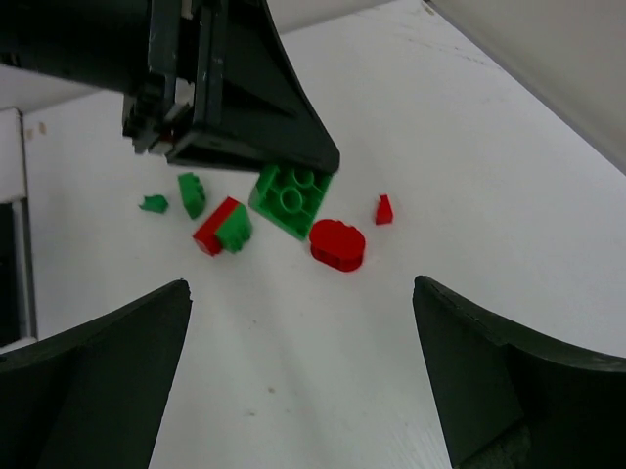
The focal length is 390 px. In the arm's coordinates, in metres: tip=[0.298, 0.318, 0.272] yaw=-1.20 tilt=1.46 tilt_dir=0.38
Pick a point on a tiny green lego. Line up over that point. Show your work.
Tiny green lego: at (288, 194)
Where the gripper would land: (317, 407)
Offset right in the image ≈ -0.009 m
Offset up in the image ≈ 0.057 m
Image right, in the arm's axes = (cos(yaw), sin(yaw)) = (cos(-1.20), sin(-1.20)) = (0.362, -0.932)
Image up, in the arm's axes = (-sin(yaw), cos(yaw)) = (0.932, 0.362)
Move = offset right × image right + offset up × image up = -0.009 × (0.362, -0.932) + 0.057 × (0.932, 0.362) = (0.050, 0.029) m
Goal = tip + move = (0.298, 0.318) + (0.050, 0.029) = (0.348, 0.347) m
Length of the move = √(0.050² + 0.029²) = 0.058 m
Lined up to begin with (within 0.02 m)? 0.058 ≥ 0.02, so no
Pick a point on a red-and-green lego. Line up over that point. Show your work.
Red-and-green lego: at (227, 230)
Where the gripper would land: (317, 407)
Offset right in the image ≈ -0.096 m
Offset up in the image ≈ 0.173 m
Image right, in the arm's axes = (cos(yaw), sin(yaw)) = (cos(-1.20), sin(-1.20)) = (0.362, -0.932)
Image up, in the arm's axes = (-sin(yaw), cos(yaw)) = (0.932, 0.362)
Move = offset right × image right + offset up × image up = -0.096 × (0.362, -0.932) + 0.173 × (0.932, 0.362) = (0.126, 0.152) m
Goal = tip + move = (0.298, 0.318) + (0.126, 0.152) = (0.424, 0.470) m
Length of the move = √(0.126² + 0.152²) = 0.197 m
Lined up to begin with (within 0.02 m)? 0.197 ≥ 0.02, so no
